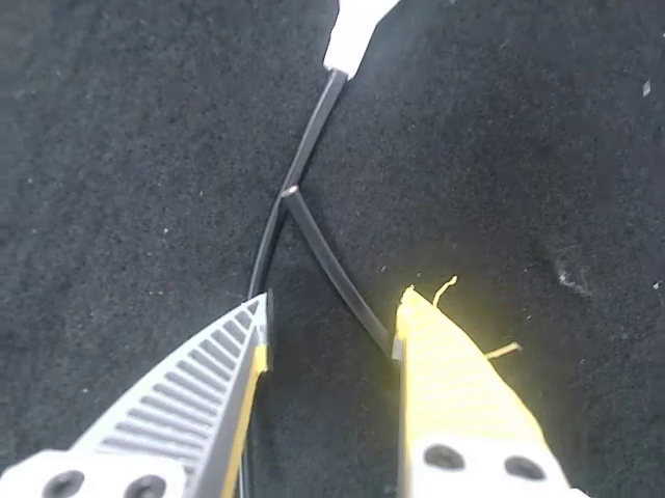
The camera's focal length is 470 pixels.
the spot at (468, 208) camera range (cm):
14
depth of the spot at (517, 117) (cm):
15
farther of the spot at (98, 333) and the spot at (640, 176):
spot at (640, 176)
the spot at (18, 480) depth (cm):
6
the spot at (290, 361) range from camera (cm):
14
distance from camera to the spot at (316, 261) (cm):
14
